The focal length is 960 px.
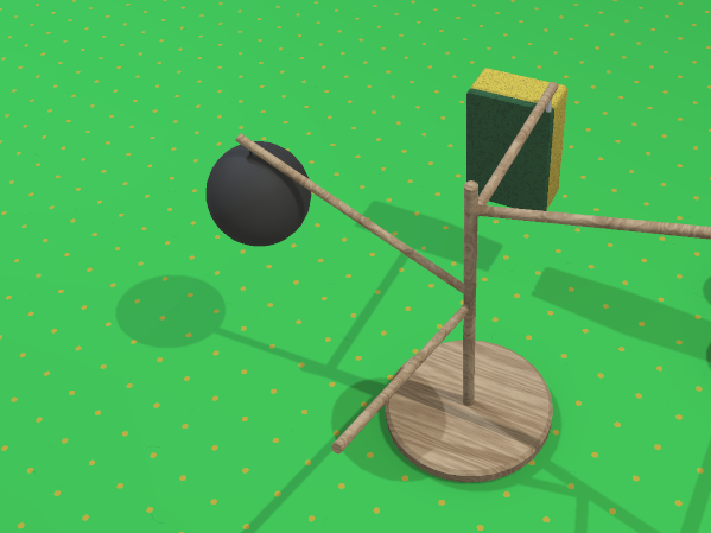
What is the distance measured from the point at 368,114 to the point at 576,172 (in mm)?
228

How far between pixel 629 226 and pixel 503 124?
20.5 cm

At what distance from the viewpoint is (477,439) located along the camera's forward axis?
701mm

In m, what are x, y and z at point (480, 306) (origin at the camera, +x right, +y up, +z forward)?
(0.105, -0.034, 0.810)

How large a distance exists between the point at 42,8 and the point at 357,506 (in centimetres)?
82.4

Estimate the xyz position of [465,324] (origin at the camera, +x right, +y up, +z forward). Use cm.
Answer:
(7.6, -4.0, 65.7)

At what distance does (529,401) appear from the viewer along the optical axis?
2.366 ft

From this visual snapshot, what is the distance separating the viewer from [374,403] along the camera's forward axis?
529 millimetres

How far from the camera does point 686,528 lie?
25.77 inches

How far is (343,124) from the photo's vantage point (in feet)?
3.283

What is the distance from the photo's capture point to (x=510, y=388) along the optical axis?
0.731m

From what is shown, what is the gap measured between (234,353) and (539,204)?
276 millimetres

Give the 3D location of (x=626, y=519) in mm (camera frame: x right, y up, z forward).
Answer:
(188, -175, 663)

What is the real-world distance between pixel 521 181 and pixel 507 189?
0.055ft

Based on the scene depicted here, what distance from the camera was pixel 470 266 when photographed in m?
0.615

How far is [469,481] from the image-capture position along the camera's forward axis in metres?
0.689

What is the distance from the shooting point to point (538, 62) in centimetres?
105.2

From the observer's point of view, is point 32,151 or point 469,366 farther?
point 32,151

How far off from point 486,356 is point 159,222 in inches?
13.76
